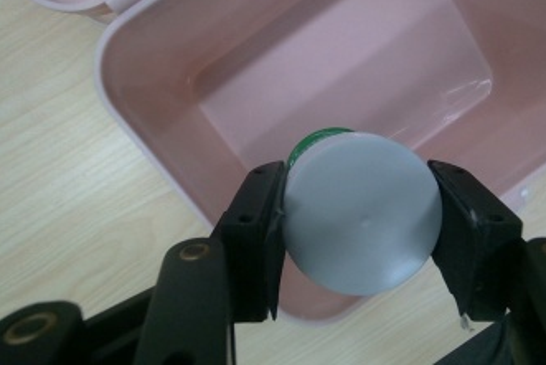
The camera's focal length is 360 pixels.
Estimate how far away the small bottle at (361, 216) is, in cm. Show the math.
Actual span ≈ 4.0 cm
Endpoints: (351, 295), (373, 135)
Apparent span = √((373 − 351)² + (295 − 135)²) = 162 px
Depth = focal length × actual span ÷ apparent span = 360 × 4.0 ÷ 162 = 8.9 cm
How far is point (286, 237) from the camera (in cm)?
8.9
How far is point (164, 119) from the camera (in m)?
0.180
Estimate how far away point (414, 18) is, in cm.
27.2
